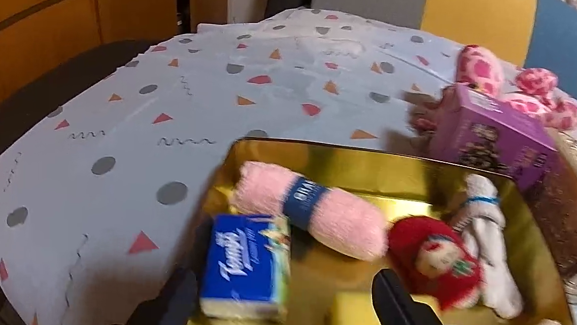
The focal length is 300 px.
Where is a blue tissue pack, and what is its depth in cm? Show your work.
Pixel: (247, 273)
Edges: (205, 265), (289, 268)
Size in the image = sqrt((289 - 205)**2 + (268 - 265)**2) = 84 px
Physical size ~ 5.4 cm
Depth = focal length * physical size / size in the image = 300 * 5.4 / 84 = 19.3 cm
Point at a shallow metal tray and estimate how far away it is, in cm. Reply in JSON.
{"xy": [385, 162], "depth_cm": 25.3}
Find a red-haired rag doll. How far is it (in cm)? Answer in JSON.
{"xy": [431, 266], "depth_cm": 18.6}
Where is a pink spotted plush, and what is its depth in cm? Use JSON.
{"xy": [527, 89], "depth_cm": 30.2}
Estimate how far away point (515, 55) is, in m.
0.683
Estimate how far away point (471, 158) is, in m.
0.248
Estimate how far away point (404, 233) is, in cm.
22.2
